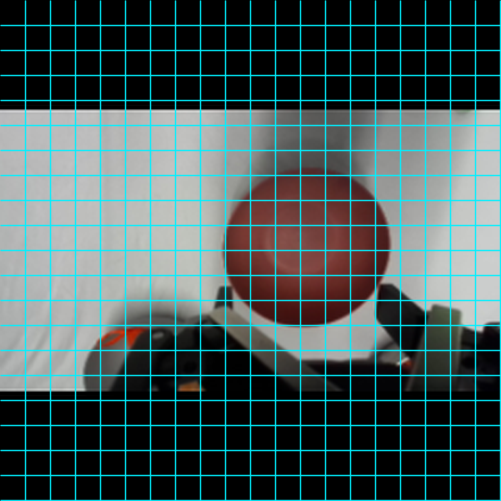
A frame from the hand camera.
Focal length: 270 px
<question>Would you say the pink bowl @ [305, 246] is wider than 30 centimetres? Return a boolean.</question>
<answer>false</answer>
